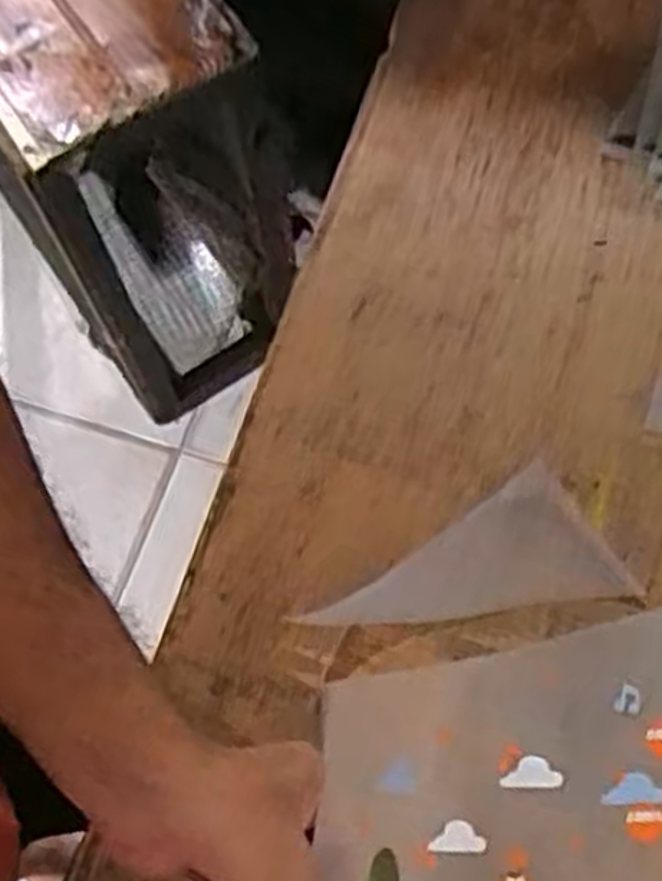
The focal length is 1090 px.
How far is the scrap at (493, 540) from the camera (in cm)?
60.1
